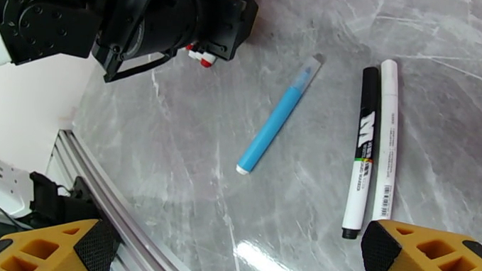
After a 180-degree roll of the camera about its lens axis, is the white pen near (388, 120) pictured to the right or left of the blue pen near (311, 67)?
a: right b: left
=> b: left
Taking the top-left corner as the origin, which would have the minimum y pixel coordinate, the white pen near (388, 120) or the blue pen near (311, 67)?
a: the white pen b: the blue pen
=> b: the blue pen
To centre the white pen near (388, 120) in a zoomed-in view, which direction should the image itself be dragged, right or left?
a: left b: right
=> a: left
